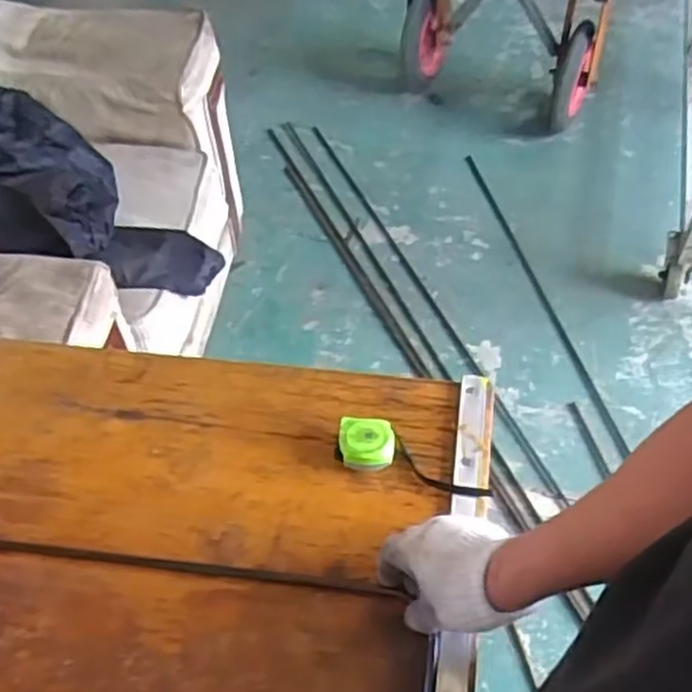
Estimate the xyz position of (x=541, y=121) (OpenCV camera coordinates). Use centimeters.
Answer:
(61.1, -68.7, 244.1)

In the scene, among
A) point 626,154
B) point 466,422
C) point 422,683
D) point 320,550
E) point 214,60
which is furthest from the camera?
point 626,154

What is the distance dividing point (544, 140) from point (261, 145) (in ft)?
2.769

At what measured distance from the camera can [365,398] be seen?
2.751 ft

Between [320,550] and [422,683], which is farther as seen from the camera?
[320,550]

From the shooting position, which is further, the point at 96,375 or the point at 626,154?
the point at 626,154

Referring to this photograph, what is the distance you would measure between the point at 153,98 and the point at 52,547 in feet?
4.010

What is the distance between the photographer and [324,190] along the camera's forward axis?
89.30 inches

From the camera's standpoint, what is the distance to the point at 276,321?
77.17 inches

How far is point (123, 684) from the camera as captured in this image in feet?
2.138

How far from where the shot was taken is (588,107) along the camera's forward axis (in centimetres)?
235.6

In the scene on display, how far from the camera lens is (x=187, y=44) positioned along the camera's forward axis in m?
1.729

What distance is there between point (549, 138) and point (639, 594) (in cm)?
210.1

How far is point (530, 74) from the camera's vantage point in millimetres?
2526

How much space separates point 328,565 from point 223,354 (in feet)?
3.908

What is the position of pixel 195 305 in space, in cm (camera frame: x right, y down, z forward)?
(-34.7, -8.7, 179.2)

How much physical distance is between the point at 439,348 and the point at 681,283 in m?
0.621

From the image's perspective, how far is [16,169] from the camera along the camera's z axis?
64.22 inches

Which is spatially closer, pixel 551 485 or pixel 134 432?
pixel 134 432

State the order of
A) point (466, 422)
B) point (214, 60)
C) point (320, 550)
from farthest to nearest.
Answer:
point (214, 60), point (466, 422), point (320, 550)

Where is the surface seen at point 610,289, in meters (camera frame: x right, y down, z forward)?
(0.686, -0.140, 1.970)

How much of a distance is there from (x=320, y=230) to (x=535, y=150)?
2.297 ft

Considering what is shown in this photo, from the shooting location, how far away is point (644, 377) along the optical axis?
176.1 centimetres
